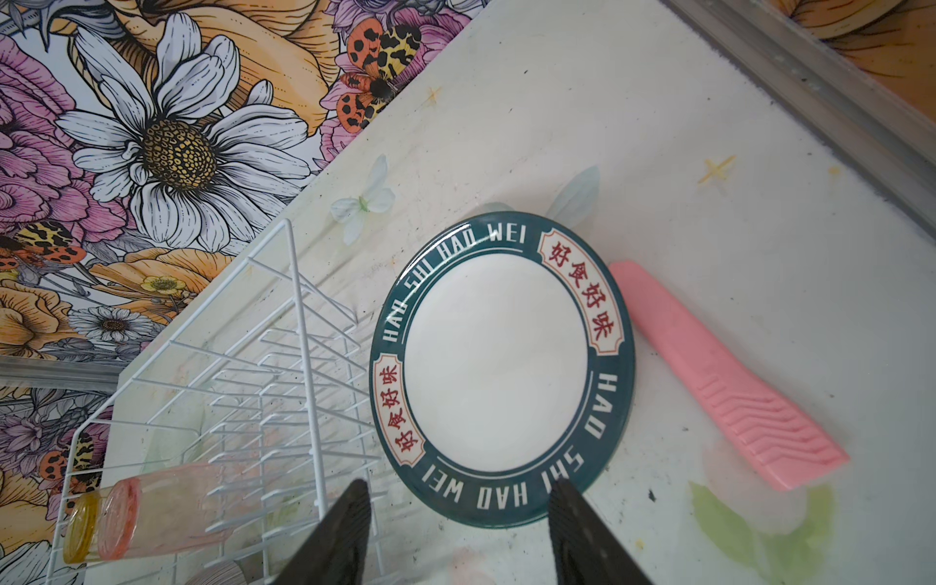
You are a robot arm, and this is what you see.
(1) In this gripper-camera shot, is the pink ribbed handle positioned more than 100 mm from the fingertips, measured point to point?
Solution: Yes.
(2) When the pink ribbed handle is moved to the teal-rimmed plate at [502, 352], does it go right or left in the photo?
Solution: Left.
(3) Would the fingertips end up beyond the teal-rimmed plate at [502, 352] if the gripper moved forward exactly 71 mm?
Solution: No.
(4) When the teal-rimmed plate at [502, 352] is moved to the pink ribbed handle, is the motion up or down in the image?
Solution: Down.
